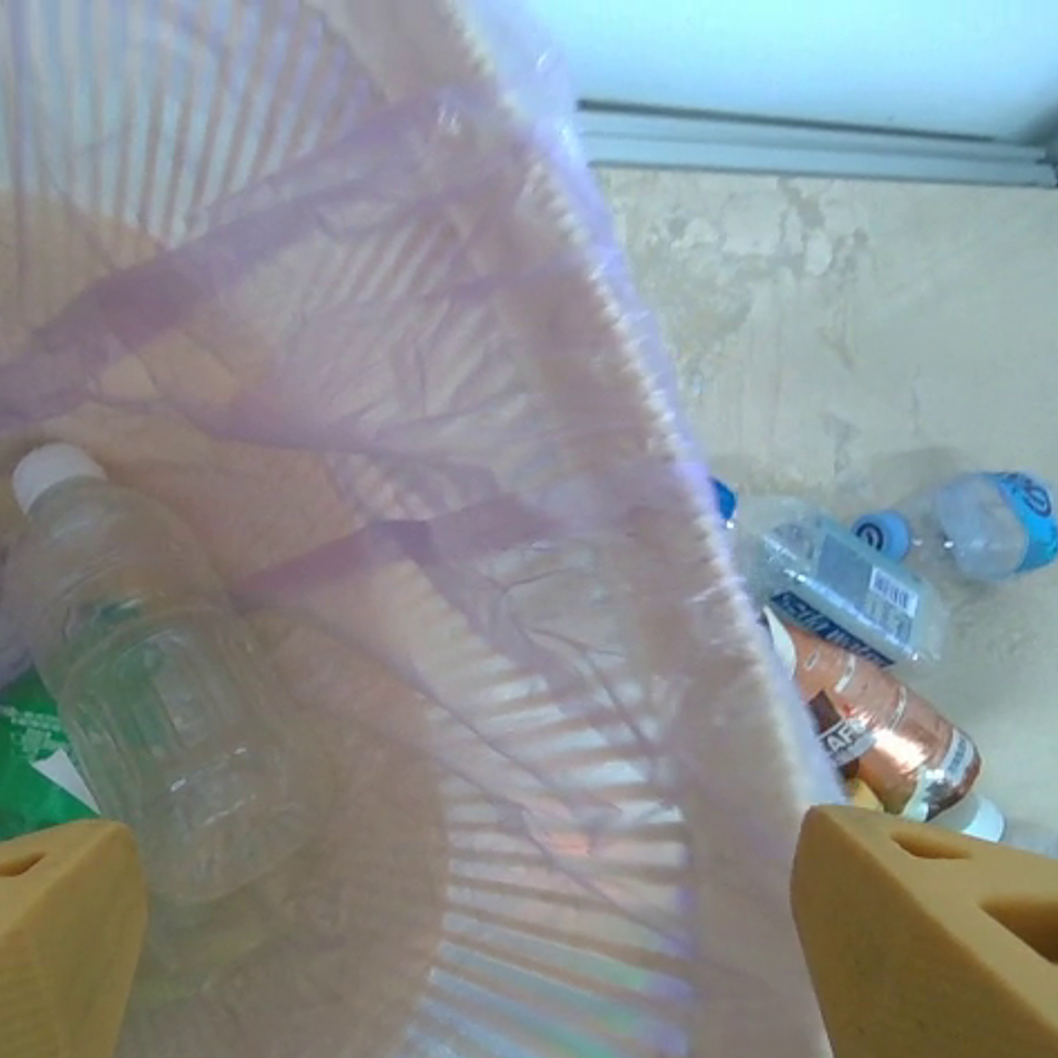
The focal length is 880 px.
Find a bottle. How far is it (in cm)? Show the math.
Location: (175, 714)
Endpoints: (59, 711), (235, 614)
Span in pixels = sqrt((235 - 59)^2 + (711 - 614)^2) = 201 px
Actual span ≈ 6.1 cm
Distance from the camera = focal length * actual span / span in pixels = 880 * 6.1 / 201 = 26.7 cm
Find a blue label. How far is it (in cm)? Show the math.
Location: (1025, 493)
Endpoints: (1015, 473), (1043, 565)
Span in pixels = sqrt((1043 - 1015)^2 + (565 - 473)^2) = 96 px
Actual span ≈ 5.9 cm
Distance from the camera = focal length * actual span / span in pixels = 880 * 5.9 / 96 = 54.1 cm
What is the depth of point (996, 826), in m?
0.456
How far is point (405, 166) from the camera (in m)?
0.140
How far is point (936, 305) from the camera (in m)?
0.646
